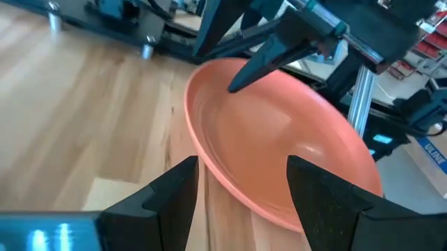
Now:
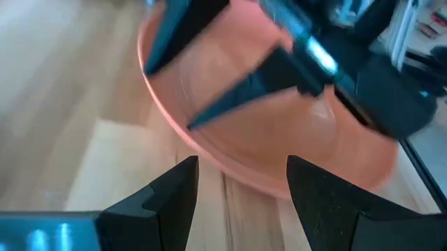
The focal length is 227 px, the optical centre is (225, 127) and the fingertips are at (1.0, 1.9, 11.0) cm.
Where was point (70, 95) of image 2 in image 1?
[70, 154]
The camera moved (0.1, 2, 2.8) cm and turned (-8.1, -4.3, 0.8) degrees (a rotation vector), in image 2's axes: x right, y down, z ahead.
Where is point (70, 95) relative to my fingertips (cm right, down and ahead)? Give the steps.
Match in image 1: (70, 154)
Lens distortion: small
Corrected for the turn = (70, 154) rotated by (8.1, 4.3, -0.8) degrees = (95, 123)
Parallax in y = 123 − 95 = 28 px
Pixels from centre = 123 − 127 = -4 px
Depth = (focal length × move down − pixels from centre × move ahead) ÷ parallax = (227 × 2 − (-4) × 2.8) ÷ 28 = (454 − (-11.2)) ÷ 28 = 465.2 ÷ 28 = 16.6 cm
Right of the camera = (x − centre x) × depth ÷ focal length = (70 − 225) × 16.6 ÷ 227 = -11.3 cm
Down from the camera = (y − centre y) × depth ÷ focal length = (95 − 127) × 16.6 ÷ 227 = -2.3 cm
Offset = (right, down, depth) − fingertips = (-11.3, -2.3, 16.6) − (1.0, 1.9, 11.0) = (-12.3, -4.2, 5.6) cm
Is that point where the fingertips would close? no
